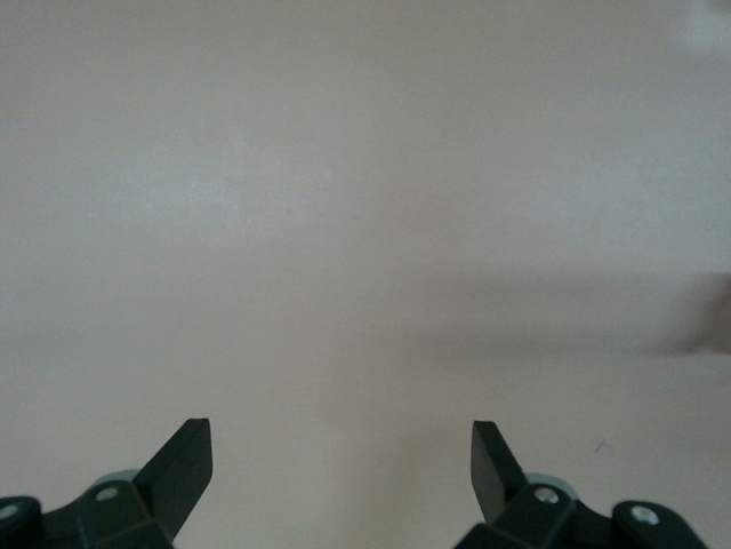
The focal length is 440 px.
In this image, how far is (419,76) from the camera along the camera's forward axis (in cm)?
60.2

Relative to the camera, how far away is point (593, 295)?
64.0 centimetres

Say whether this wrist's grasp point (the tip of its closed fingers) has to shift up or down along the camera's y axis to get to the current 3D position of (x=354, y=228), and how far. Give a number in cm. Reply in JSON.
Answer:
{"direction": "up", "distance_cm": 13.4}

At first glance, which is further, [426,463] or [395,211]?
[426,463]

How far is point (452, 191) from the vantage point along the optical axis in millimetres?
620

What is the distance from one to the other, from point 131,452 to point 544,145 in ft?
2.457

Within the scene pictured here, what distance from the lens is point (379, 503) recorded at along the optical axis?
2.212 feet

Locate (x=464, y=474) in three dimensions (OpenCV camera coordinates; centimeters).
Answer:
(14.5, 29.6, 67.0)

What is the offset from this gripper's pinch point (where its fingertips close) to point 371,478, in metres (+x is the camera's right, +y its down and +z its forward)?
(0.014, 0.240, 0.505)

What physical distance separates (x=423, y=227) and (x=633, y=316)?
0.336m

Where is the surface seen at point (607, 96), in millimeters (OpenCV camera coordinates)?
(329, -253, 608)

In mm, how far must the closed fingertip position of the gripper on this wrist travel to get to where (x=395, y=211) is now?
487

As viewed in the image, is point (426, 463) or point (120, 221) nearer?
point (120, 221)

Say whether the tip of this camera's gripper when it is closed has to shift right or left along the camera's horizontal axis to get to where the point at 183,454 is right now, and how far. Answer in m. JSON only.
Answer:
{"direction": "left", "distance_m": 0.045}

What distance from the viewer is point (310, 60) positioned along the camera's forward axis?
0.597 metres

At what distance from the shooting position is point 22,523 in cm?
9.7

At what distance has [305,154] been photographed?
2.008 ft

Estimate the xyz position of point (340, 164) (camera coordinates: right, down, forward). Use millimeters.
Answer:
(-39, -160, 614)

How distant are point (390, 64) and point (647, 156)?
1.253 feet

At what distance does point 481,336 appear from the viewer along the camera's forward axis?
0.645 metres

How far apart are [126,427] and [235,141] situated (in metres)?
0.450

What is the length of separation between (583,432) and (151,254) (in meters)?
0.687

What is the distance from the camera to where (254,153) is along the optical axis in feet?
2.004

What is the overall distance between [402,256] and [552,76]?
12.65 inches
